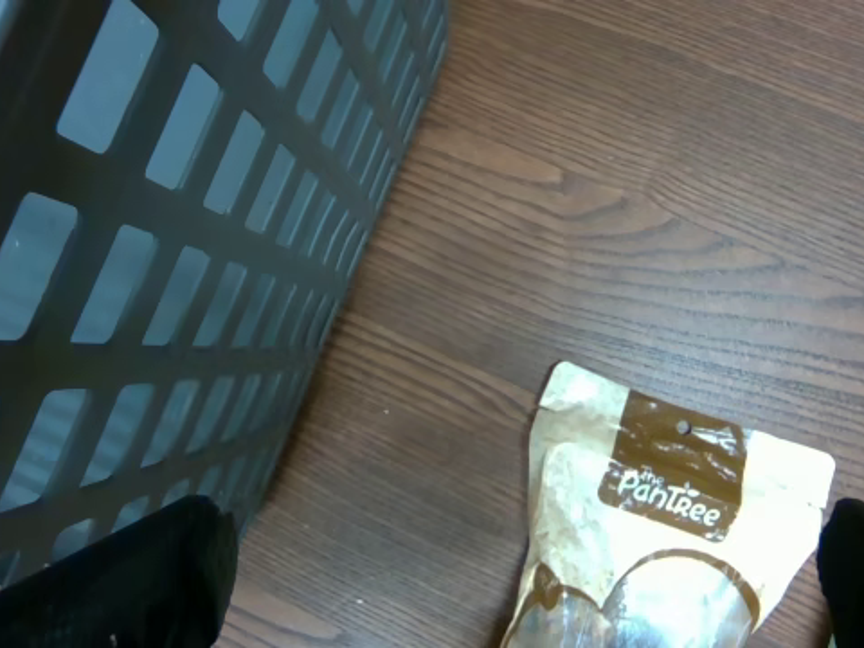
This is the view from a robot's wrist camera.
With x increasing rightward, is the step dx from the tan card-topped packet near (x=679, y=497) to the image centre positive?
=> no
A stop to keep the tan card-topped packet near (x=679, y=497) from being dragged toward the gripper should go on which side of the tan card-topped packet near (x=679, y=497), right or left, in the camera's view?
=> left
